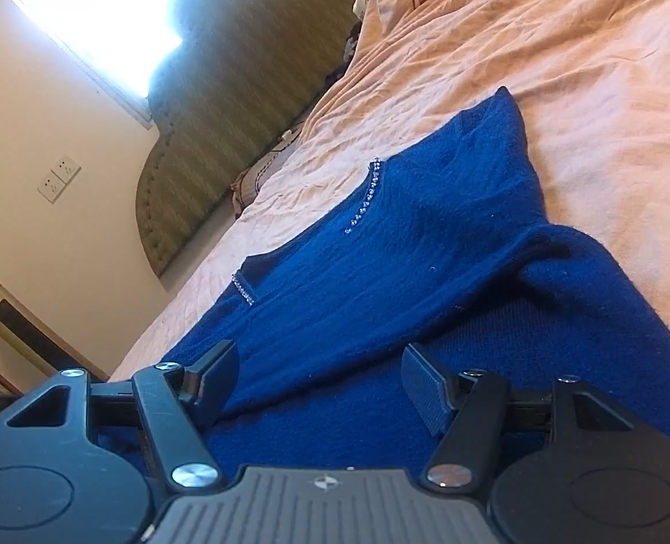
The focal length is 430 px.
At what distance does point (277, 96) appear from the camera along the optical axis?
158.9cm

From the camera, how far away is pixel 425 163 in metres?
0.29

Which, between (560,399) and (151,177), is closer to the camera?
(560,399)

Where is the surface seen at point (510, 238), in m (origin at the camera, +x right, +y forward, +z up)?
(0.070, 0.164, 0.013)

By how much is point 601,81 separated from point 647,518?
0.22m

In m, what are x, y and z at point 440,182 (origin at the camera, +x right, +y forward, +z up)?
(0.062, 0.246, 0.052)

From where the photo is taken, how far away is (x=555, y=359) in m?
0.11

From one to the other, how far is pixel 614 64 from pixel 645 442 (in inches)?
8.27

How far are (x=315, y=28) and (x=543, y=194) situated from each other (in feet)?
5.76

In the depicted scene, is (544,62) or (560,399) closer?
(560,399)

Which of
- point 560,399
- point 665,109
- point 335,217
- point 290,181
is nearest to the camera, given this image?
point 560,399

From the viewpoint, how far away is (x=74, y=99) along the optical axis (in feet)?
4.37

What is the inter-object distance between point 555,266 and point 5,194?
172.9 centimetres

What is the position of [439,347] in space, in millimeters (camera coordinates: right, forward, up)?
(39, 156, -28)

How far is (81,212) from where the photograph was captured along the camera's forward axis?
138.1cm

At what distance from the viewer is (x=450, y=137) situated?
0.28 meters

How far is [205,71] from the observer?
57.88 inches

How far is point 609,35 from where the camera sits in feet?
0.67

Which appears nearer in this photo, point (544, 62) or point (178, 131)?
point (544, 62)

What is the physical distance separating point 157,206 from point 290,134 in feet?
1.78

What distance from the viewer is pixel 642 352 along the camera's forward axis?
0.09 m

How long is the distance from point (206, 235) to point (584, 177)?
1520 millimetres

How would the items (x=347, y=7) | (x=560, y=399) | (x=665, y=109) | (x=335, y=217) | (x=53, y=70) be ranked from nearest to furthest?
1. (x=560, y=399)
2. (x=665, y=109)
3. (x=335, y=217)
4. (x=53, y=70)
5. (x=347, y=7)
